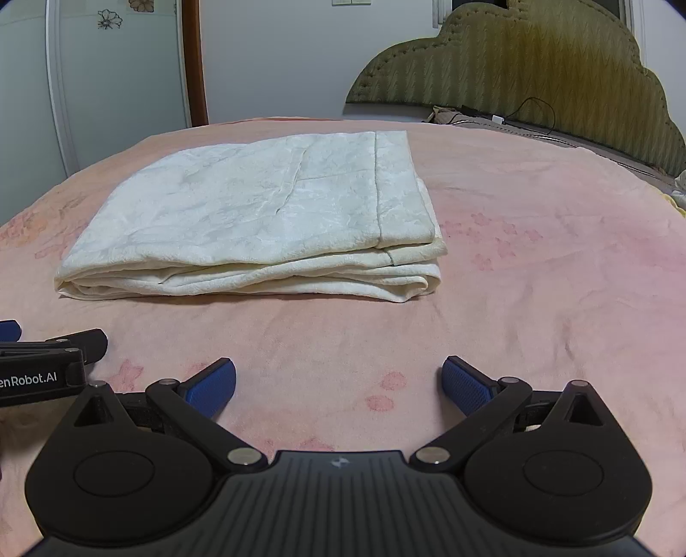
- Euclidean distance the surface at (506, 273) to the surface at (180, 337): 210 millimetres
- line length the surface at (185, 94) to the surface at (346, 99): 836 millimetres
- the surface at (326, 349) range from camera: 158 millimetres
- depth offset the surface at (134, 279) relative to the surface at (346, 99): -1171 millimetres
